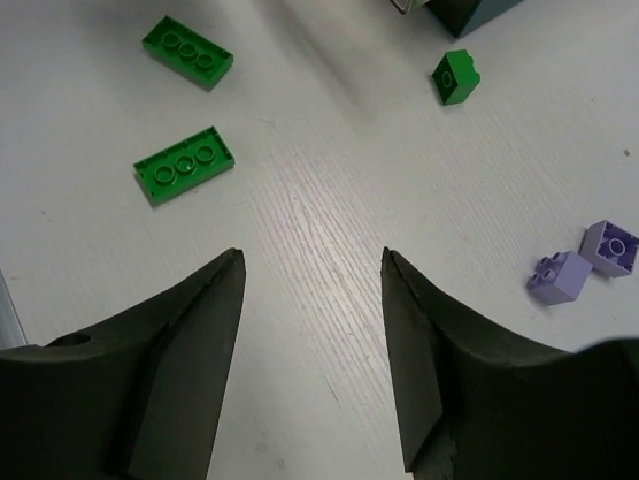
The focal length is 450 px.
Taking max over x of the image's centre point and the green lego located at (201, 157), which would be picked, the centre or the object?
the centre

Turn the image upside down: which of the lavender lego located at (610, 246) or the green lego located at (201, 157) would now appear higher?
the lavender lego

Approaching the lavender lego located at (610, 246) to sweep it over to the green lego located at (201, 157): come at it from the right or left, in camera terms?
right

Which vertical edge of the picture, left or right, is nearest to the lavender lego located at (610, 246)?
right

